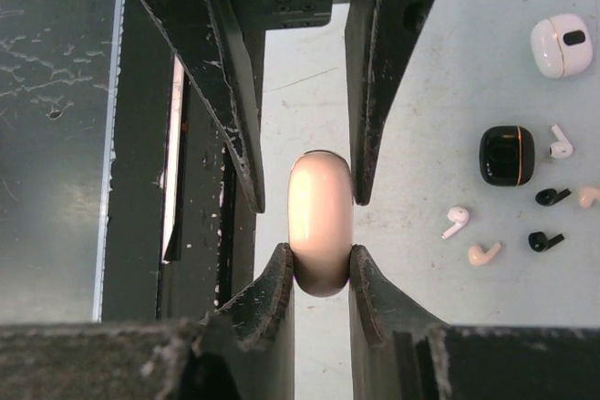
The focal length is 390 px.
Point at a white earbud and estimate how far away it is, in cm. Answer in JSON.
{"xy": [458, 214], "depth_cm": 34.6}
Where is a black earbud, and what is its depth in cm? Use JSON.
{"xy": [541, 243], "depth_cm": 34.0}
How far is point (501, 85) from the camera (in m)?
0.360
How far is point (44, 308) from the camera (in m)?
0.395
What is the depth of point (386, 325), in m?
0.075
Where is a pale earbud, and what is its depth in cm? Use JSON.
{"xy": [589, 194], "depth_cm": 33.4}
